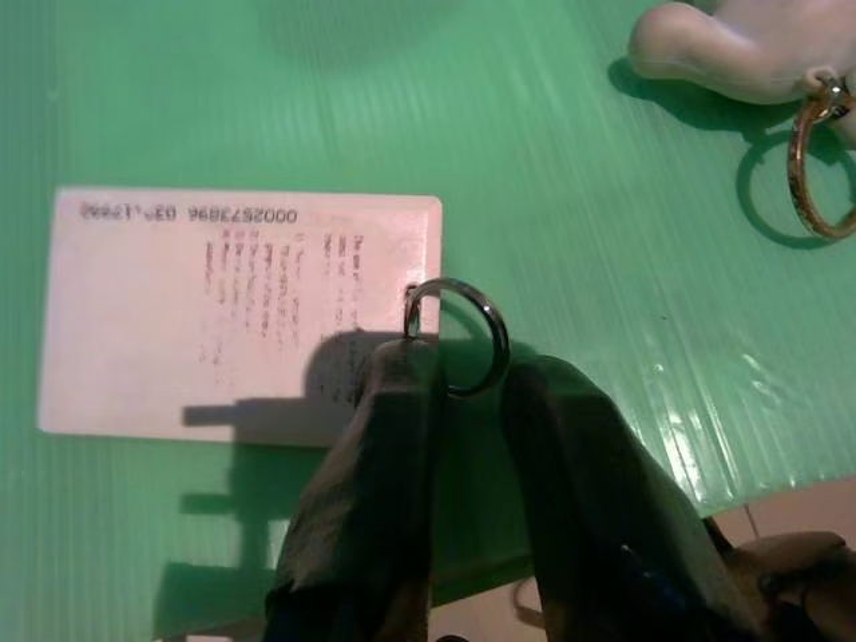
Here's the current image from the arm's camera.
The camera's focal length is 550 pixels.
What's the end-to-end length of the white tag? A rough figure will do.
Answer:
It's about 8cm long.
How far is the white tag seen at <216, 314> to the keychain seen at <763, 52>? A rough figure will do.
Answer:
Just about 12cm.
